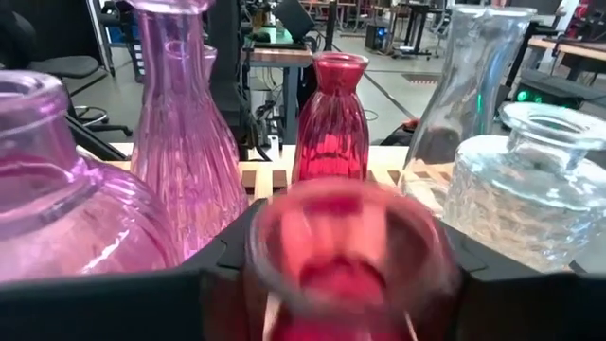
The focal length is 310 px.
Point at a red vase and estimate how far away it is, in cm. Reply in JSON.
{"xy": [331, 155], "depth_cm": 20.8}
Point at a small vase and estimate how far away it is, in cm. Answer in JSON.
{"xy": [525, 205], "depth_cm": 14.7}
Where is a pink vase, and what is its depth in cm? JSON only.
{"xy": [184, 152], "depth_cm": 13.5}
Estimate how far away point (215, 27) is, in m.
0.441
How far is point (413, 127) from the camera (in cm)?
149.2
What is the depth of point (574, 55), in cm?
303.2
